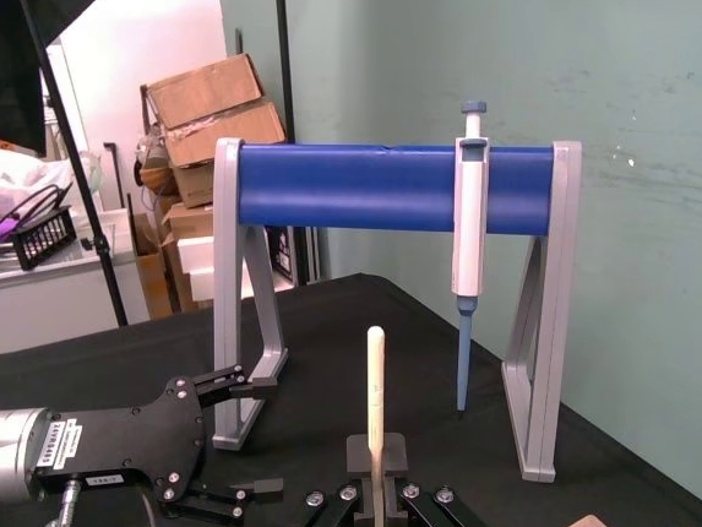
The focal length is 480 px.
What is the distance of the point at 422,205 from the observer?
15.49 inches

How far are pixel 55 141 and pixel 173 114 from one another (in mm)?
476

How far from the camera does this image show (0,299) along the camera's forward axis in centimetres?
104.1

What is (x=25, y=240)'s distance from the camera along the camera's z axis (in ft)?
3.36

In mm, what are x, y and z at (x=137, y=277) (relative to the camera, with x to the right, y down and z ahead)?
(-520, 35, 1167)

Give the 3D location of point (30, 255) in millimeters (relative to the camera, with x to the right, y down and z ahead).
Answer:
(-712, -18, 1055)

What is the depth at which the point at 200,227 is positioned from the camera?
5.528ft

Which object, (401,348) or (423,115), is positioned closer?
(401,348)

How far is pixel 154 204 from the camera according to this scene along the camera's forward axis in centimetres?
210.4

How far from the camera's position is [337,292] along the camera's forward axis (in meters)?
0.76

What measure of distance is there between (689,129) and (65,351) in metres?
0.84

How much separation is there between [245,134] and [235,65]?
23.1 centimetres

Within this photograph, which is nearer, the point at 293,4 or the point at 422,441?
the point at 422,441

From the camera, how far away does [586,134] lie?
0.72 meters

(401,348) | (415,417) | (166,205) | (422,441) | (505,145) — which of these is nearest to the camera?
(422,441)

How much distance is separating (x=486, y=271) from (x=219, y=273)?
681 mm

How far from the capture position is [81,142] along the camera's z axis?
2289 mm

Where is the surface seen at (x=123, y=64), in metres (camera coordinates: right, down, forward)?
(-1.076, -0.940, 2.270)

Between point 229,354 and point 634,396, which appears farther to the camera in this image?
point 634,396

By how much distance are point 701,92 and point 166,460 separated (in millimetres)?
686

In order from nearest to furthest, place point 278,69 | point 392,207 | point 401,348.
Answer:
point 392,207
point 401,348
point 278,69

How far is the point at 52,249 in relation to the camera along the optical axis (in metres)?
1.12

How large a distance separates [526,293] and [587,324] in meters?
0.38
